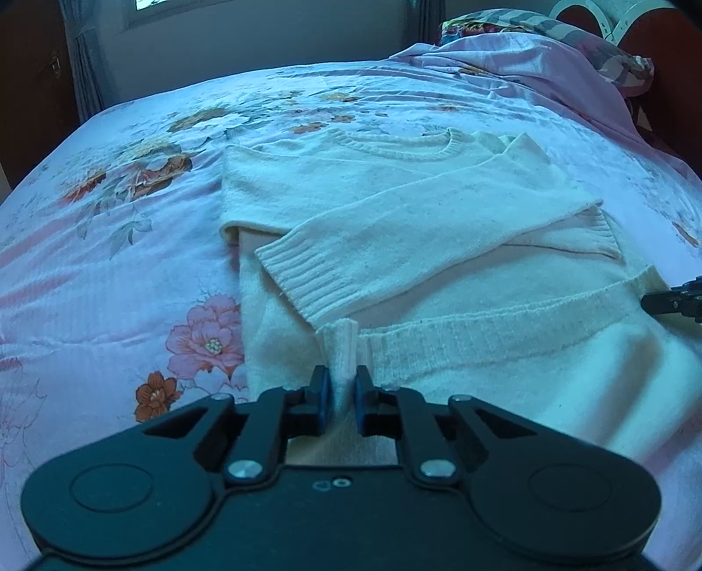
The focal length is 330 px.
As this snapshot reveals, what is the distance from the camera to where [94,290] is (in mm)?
215

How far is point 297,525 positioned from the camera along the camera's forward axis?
1.80 inches

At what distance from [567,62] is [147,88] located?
75.33 inches

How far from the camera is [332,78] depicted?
2.213 ft

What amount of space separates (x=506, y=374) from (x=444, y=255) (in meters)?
0.094

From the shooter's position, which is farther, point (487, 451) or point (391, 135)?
point (391, 135)

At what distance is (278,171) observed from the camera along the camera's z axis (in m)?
0.294

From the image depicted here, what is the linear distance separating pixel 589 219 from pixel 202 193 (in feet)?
1.324

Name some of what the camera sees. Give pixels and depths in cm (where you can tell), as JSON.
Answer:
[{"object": "patterned pillow", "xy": [570, 31]}, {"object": "cream knitted sweater", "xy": [417, 211], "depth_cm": 24.7}, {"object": "pink floral sheet", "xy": [131, 263], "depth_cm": 23.5}, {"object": "ribbed hem", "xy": [482, 333], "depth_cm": 17.7}, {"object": "rumpled pink blanket", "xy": [526, 57], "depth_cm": 58.3}]

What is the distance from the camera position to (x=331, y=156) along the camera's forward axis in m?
0.327

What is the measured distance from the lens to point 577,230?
24.6 cm

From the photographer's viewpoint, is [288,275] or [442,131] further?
[442,131]

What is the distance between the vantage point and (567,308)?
0.622 feet

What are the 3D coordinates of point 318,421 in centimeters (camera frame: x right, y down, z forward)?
(-0.8, 3.9, 9.7)

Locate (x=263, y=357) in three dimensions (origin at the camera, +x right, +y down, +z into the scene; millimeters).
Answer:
(-42, 31, 166)

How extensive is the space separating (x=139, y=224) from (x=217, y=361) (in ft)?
0.657

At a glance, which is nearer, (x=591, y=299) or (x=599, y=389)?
(x=599, y=389)

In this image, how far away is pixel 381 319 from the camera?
0.606 ft
